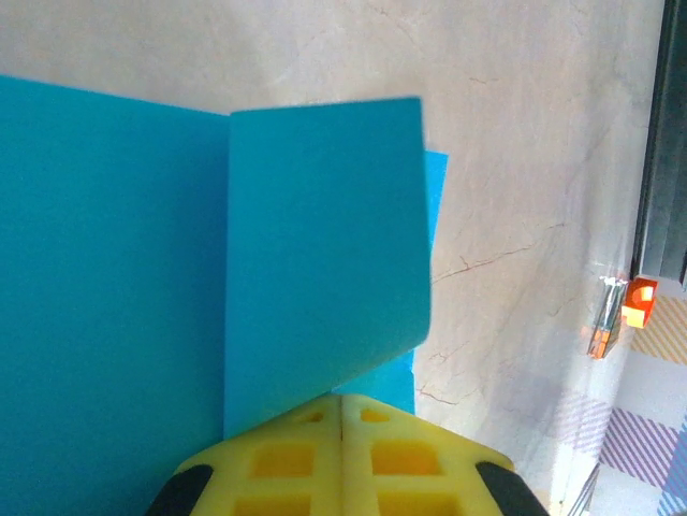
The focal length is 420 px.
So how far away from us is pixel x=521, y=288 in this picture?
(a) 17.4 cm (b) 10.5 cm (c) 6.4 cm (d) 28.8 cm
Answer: a
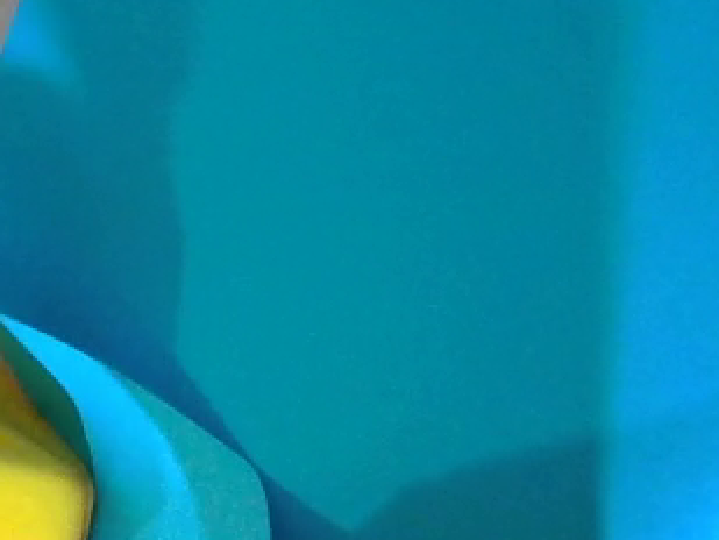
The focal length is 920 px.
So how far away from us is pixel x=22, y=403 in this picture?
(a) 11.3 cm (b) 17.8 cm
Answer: a
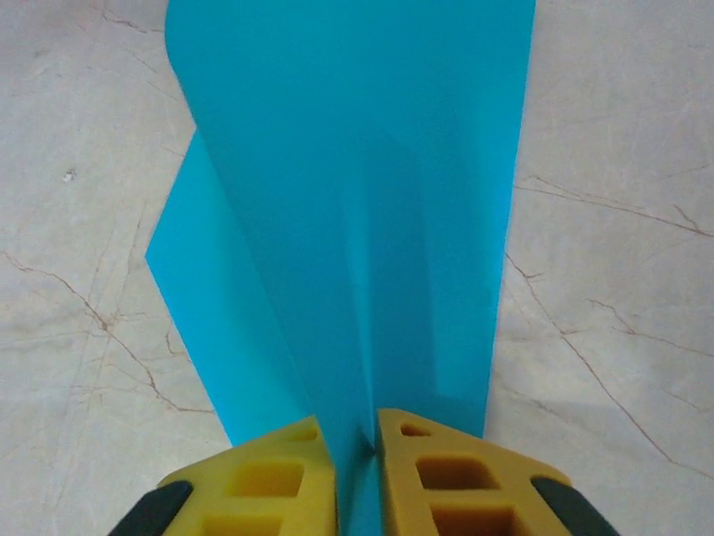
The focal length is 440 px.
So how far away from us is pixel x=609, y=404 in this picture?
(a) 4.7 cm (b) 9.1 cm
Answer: b
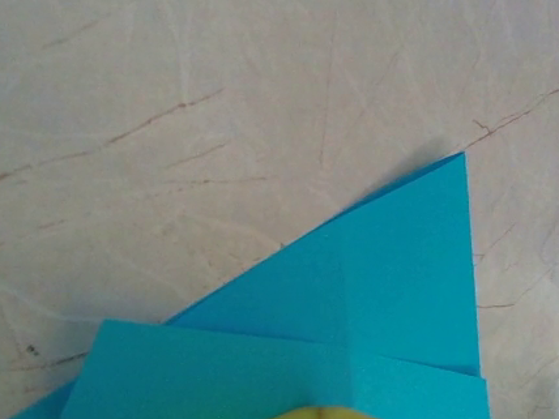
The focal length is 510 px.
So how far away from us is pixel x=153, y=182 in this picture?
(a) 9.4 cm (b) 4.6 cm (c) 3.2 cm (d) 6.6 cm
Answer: d
